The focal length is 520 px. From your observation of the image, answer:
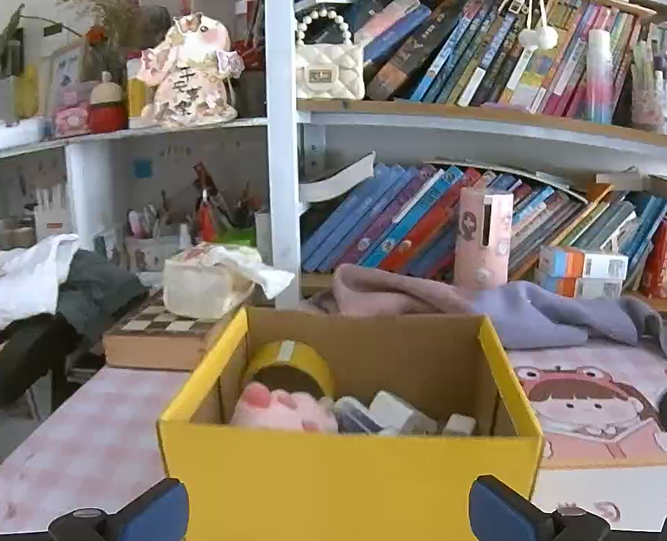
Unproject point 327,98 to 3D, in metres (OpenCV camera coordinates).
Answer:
(-0.008, -0.255, 0.740)

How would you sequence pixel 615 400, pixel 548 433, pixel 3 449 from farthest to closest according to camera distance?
pixel 3 449
pixel 615 400
pixel 548 433

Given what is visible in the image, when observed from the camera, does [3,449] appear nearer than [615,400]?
No

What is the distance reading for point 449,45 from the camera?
760 mm

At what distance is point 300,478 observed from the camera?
29.5 cm

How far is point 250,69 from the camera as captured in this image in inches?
32.50

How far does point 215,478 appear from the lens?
0.991 feet

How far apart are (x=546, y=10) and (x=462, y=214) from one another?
37.9cm

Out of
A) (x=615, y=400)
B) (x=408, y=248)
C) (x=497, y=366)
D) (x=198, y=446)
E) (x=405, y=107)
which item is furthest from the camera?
(x=408, y=248)

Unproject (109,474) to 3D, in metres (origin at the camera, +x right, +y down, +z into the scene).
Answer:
(-0.204, 0.178, 0.413)

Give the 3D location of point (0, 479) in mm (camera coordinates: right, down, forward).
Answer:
(-319, 184, 392)

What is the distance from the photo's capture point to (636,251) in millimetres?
799

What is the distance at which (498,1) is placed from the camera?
0.732 meters

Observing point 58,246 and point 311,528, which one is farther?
point 58,246

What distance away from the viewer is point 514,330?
0.668m

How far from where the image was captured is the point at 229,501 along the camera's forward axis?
30.6 centimetres

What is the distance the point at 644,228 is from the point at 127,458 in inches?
33.48

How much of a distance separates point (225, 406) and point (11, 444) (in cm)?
99.7

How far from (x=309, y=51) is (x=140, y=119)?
0.301 metres

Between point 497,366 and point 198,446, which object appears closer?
point 198,446

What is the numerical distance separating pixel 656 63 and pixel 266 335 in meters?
0.708

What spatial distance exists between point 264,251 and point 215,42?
346 millimetres

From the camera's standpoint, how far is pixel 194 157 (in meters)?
1.059
